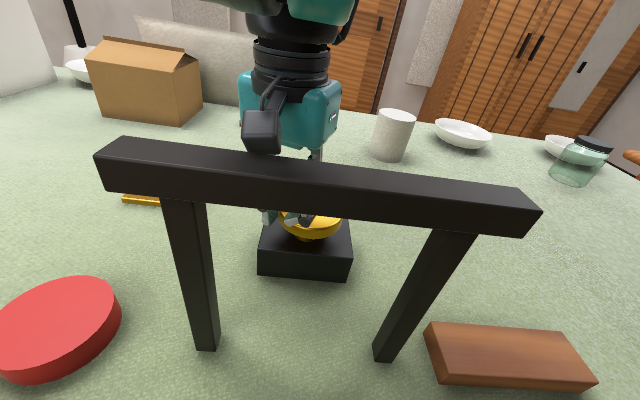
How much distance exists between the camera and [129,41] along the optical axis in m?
0.68

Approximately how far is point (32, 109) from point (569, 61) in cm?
374.7

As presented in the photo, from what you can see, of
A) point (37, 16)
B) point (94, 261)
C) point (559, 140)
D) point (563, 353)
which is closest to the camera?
point (563, 353)

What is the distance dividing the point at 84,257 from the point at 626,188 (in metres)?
1.39

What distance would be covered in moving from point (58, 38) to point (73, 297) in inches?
153.13

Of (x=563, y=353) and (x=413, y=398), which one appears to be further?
(x=563, y=353)

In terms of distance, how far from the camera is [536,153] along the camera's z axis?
1.00 meters

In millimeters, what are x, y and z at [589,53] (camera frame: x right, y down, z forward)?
(2854, -1551, 2855)

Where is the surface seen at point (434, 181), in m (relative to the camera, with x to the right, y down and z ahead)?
(0.080, -0.013, 0.187)

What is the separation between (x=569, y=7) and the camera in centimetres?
229.2

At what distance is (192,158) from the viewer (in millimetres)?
164

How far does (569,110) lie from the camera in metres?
3.21

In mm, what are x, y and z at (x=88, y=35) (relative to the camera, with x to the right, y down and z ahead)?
(-2529, -1797, 2945)

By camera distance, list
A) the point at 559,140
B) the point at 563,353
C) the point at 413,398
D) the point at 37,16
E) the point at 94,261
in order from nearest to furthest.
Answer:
the point at 413,398 → the point at 563,353 → the point at 94,261 → the point at 559,140 → the point at 37,16

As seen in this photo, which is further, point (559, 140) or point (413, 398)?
point (559, 140)

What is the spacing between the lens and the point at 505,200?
0.18m

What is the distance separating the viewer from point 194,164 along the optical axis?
15.9 centimetres

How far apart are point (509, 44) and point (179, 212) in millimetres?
3237

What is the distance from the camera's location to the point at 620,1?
2595 millimetres

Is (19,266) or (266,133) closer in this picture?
(266,133)

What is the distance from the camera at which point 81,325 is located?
26.8 centimetres

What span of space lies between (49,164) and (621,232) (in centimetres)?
124.0

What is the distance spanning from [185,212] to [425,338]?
32.1 centimetres
